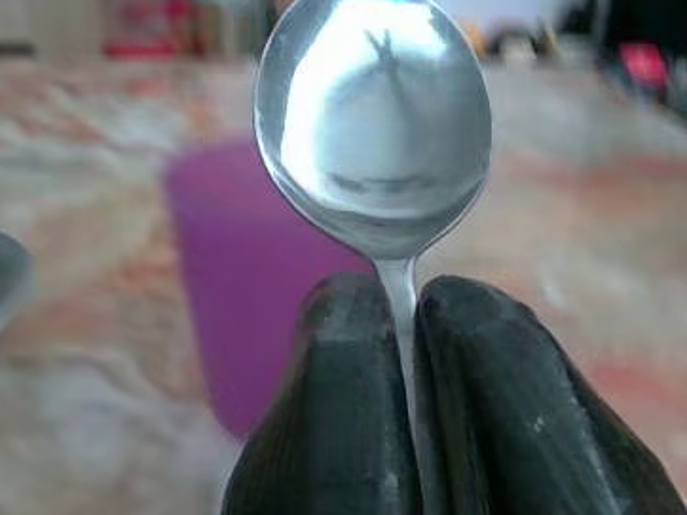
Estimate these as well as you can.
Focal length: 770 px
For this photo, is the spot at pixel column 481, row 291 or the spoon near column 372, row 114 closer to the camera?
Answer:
Between the spoon near column 372, row 114 and the spot at pixel column 481, row 291, the nearer to the camera turns out to be the spot at pixel column 481, row 291.
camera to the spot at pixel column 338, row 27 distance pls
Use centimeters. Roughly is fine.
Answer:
The distance between the lens and the spot at pixel column 338, row 27 is 13 centimeters.
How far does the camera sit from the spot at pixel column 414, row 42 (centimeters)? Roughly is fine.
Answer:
Seen from the camera, the spot at pixel column 414, row 42 lies at a depth of 13 centimeters.
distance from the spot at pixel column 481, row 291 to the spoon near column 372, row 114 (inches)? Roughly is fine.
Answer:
The Euclidean distance from the spot at pixel column 481, row 291 to the spoon near column 372, row 114 measures 2 inches.
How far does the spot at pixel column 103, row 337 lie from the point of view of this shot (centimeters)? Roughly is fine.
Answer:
Looking through the camera, the spot at pixel column 103, row 337 is about 29 centimeters away.
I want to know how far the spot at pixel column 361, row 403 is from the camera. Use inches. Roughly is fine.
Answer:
The distance between the lens and the spot at pixel column 361, row 403 is 3 inches.
